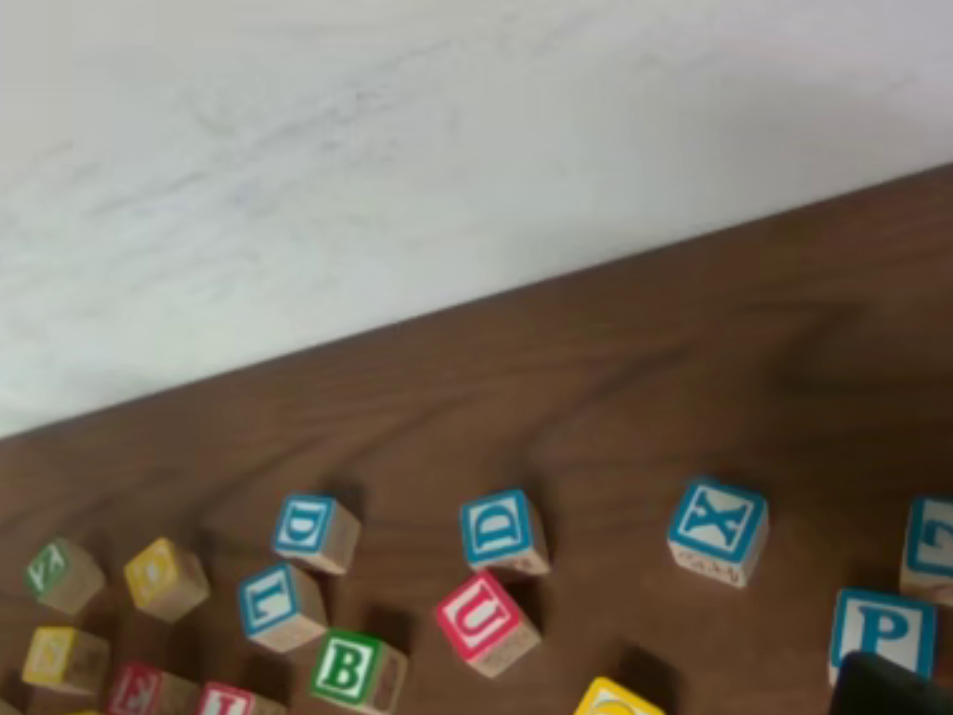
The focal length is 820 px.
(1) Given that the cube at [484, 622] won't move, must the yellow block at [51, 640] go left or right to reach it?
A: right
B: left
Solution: A
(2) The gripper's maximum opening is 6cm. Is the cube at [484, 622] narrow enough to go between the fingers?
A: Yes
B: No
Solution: A
